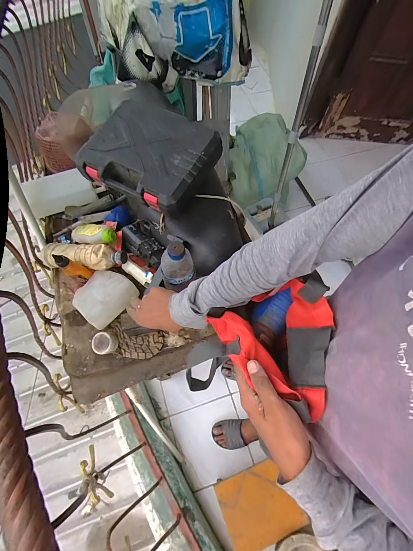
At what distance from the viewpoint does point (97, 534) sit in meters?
1.835

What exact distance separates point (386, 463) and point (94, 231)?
0.690 metres

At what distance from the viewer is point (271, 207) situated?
1.263m

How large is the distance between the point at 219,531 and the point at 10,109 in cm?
171.6

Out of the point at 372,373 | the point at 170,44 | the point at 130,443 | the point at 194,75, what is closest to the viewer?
the point at 372,373

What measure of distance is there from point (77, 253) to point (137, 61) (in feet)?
2.122

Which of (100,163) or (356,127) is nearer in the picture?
(100,163)

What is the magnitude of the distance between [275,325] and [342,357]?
151mm

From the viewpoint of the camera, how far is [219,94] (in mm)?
1022

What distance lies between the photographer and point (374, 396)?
25.2 centimetres

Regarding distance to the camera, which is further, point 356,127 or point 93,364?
point 356,127

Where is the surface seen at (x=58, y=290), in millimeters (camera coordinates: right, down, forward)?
(-378, 39, 673)

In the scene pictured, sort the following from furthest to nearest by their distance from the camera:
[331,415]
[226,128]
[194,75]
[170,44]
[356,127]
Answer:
1. [356,127]
2. [226,128]
3. [194,75]
4. [170,44]
5. [331,415]

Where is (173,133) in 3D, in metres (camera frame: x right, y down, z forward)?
(-0.080, -0.342, 0.635)

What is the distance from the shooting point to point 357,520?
0.258 meters

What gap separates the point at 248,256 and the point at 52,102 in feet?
6.008

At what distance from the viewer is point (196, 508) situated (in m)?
0.997

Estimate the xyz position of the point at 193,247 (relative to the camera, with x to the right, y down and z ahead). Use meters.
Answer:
(-0.030, -0.067, 0.620)

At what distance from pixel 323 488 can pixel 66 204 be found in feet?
2.752

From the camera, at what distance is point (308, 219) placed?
0.337 m

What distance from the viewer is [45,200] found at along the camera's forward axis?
2.444 feet

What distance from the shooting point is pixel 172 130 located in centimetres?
63.6

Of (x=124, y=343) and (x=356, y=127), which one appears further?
(x=356, y=127)
